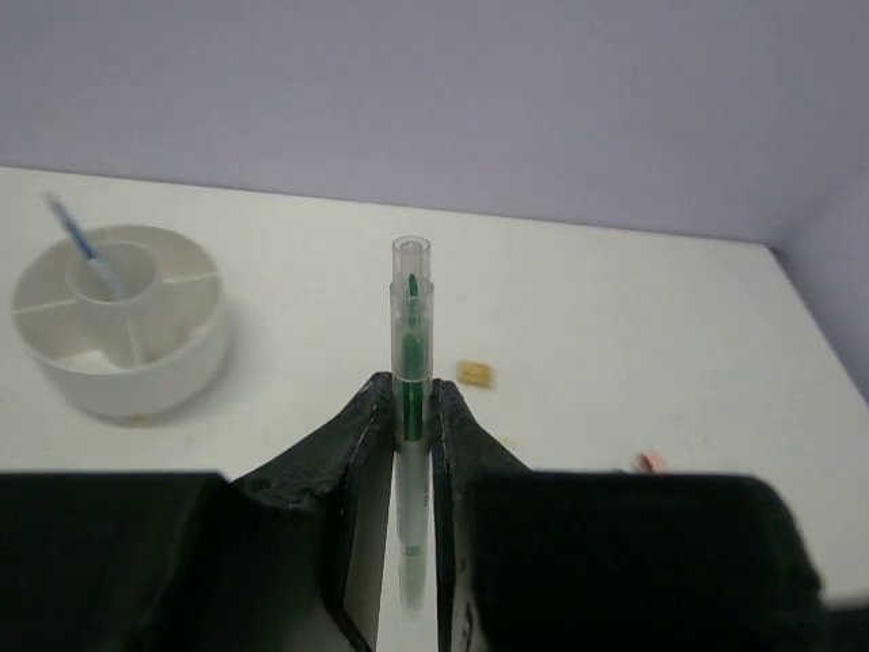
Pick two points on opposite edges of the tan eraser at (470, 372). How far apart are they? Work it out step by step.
Physical size ≈ 3.5 cm
Edge pixels: (458, 371), (492, 376)
Apparent size = √((492 − 458)² + (376 − 371)²) = 34 px
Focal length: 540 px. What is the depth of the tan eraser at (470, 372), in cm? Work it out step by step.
Depth = focal length × physical size / apparent size = 540 × 3.5 / 34 = 55.6 cm
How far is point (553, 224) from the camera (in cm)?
73.5
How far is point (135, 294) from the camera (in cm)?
41.0
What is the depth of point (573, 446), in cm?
53.5
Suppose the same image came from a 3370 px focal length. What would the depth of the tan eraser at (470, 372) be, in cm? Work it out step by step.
Depth = focal length × physical size / apparent size = 3370 × 3.5 / 34 = 346.9 cm
